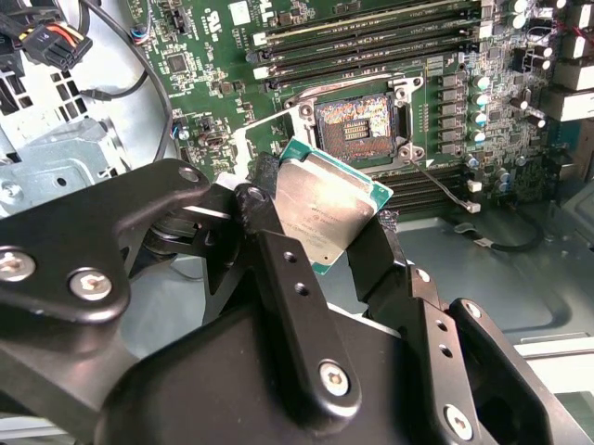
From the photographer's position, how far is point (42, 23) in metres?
0.192

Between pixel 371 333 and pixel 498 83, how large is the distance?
25.3cm

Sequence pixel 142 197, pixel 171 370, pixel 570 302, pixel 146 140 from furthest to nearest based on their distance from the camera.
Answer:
pixel 146 140 → pixel 570 302 → pixel 142 197 → pixel 171 370

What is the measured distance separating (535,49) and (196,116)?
24.6cm

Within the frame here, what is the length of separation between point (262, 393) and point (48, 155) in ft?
0.716

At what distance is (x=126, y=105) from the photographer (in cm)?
28.7

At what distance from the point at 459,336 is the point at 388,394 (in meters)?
0.044

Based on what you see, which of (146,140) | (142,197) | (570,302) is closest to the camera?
(142,197)

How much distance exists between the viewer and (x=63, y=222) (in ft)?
0.237

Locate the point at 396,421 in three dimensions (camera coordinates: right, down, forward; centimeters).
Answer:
(1.9, 3.9, 7.0)

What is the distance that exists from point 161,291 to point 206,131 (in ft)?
0.458

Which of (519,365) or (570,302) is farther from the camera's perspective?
(570,302)

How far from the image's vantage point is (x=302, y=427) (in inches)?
2.37

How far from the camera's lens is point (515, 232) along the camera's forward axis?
0.946 feet

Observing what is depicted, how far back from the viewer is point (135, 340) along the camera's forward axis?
26.7 cm

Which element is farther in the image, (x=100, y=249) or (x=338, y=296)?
(x=338, y=296)

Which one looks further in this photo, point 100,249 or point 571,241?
point 571,241

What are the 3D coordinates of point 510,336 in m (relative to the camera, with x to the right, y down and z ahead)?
(0.127, 0.068, 0.215)

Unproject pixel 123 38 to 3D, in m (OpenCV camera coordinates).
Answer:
(-0.116, -0.123, 0.245)

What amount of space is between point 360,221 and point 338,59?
158 millimetres

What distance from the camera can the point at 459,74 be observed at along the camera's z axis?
262 millimetres

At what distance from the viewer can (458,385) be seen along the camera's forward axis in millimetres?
77

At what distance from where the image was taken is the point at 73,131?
0.712 feet
